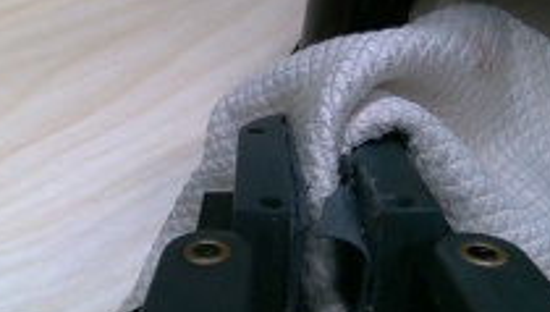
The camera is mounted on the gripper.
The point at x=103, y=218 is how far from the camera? 169 mm.
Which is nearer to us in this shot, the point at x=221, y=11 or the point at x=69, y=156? The point at x=69, y=156.
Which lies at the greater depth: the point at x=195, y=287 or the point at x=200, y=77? The point at x=200, y=77.
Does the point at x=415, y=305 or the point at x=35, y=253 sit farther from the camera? The point at x=35, y=253.
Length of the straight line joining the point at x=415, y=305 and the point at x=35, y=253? 125 mm.
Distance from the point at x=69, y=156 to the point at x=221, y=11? 77 mm.
